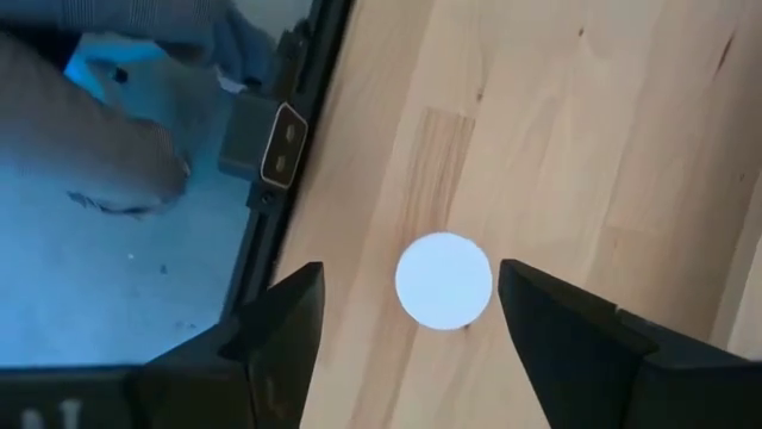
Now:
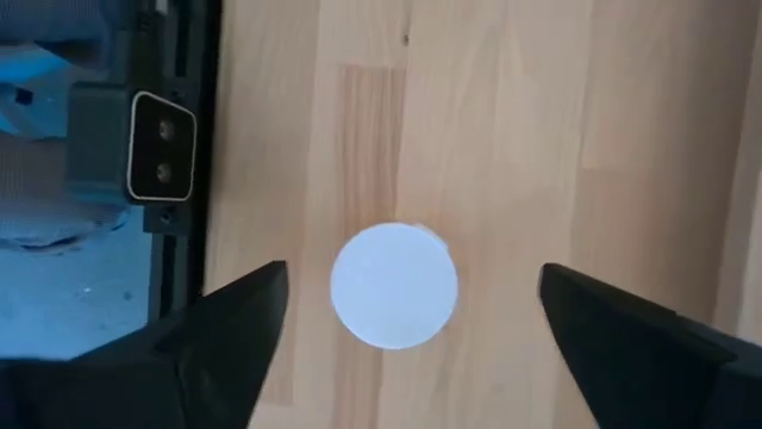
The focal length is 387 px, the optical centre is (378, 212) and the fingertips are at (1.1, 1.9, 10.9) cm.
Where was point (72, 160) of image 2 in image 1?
[227, 143]
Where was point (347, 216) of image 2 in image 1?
[405, 226]
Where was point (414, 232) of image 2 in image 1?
[467, 243]
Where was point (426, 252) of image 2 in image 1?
[473, 258]
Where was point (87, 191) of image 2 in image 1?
[233, 167]
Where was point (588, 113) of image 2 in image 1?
[620, 182]
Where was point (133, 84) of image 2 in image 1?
[276, 96]
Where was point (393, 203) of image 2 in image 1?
[445, 222]
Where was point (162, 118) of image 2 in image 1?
[289, 124]
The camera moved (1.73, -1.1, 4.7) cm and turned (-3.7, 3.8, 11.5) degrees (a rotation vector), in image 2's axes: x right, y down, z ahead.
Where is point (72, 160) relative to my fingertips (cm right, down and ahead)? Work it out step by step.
Match in image 1: (227, 143)
Lens distortion: small
Corrected for the turn = (227, 143) rotated by (3.7, -3.8, -11.5) degrees = (181, 150)
Parallax in x = 181 - 72 = 109 px
Pixels from centre = 181 - 378 = -197 px
Depth = (focal length * move right - pixels from centre * move ahead) / parallax = (387 * 1.73 - (-197) * 4.7) / 109 = (669.51 - (-925.9)) / 109 = 1595.41 / 109 = 14.6 cm
Right of the camera ~ -11.7 cm
Down from the camera ~ -2.0 cm
Offset = (right, down, depth) - fingertips = (-11.7, -2.0, 14.6) - (1.1, 1.9, 10.9) = (-12.8, -3.9, 3.7) cm
Between the fingers? no
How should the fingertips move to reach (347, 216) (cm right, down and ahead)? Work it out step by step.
Match in image 1: (405, 226)
Lens distortion: small
Corrected for the turn = (405, 226) rotated by (3.7, -3.8, -11.5) degrees = (379, 198)
Parallax in x = 379 - 347 = 32 px
Pixels from centre = 379 - 378 = 1 px
Depth = (focal length * move right - pixels from centre * move ahead) / parallax = (387 * 1.73 - 1 * 4.7) / 32 = (669.51 - 4.7) / 32 = 664.81 / 32 = 20.8 cm
Right of the camera = (x - centre x) * depth / focal length = (347 - 378) * 20.8 / 387 = -1.7 cm
Down from the camera = (y - centre y) * depth / focal length = (216 - 212) * 20.8 / 387 = 0.2 cm
Offset = (right, down, depth) - fingertips = (-1.7, 0.2, 20.8) - (1.1, 1.9, 10.9) = (-2.8, -1.7, 9.9) cm
Between the fingers? no
